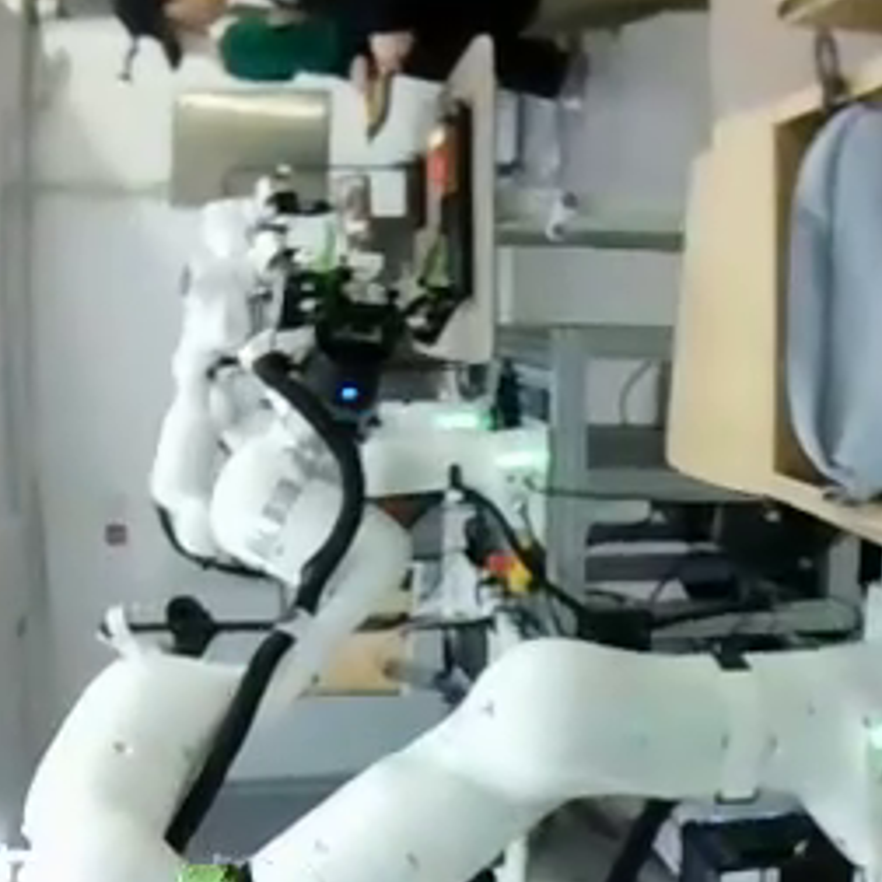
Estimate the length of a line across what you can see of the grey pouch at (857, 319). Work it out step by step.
True span: about 20.9 cm
Edges: (857, 103), (857, 502)
Span in pixels = 502 - 103 = 399 px
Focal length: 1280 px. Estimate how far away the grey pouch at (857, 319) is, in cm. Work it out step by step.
Depth = focal length * true span / span in pixels = 1280 * 20.9 / 399 = 67.0 cm
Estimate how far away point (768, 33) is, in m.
0.935
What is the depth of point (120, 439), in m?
5.530
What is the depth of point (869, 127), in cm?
62.2
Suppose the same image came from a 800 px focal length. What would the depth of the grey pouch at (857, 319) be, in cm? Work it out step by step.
Depth = focal length * true span / span in pixels = 800 * 20.9 / 399 = 41.9 cm
